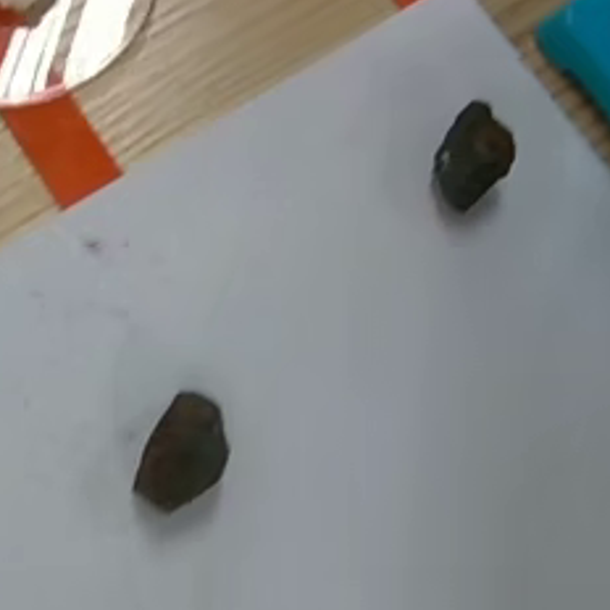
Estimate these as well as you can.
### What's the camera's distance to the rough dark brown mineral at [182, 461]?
236 mm

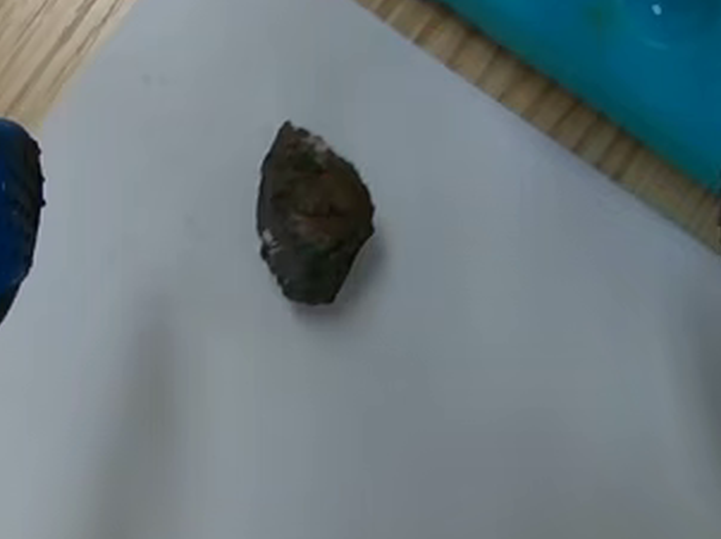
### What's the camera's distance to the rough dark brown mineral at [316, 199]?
141 mm

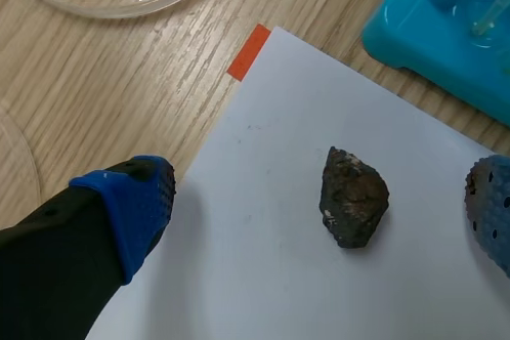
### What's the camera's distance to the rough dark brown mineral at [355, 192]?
103 mm

